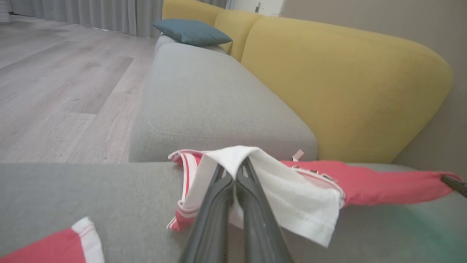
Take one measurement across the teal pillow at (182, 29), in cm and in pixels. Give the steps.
True size ≈ 63.5 cm
Opposite edges: (153, 24), (232, 40)
Apparent size = √((232 − 153)² + (40 − 24)²) = 81 px
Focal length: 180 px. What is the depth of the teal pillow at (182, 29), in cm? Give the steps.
Distance from the camera = focal length × true size / apparent size = 180 × 63.5 / 81 = 141.1 cm
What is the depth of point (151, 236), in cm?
18.3
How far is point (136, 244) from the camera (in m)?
0.174
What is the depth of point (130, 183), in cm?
23.9
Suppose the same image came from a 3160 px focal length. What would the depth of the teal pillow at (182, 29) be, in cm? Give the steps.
Distance from the camera = focal length × true size / apparent size = 3160 × 63.5 / 81 = 2477.3 cm
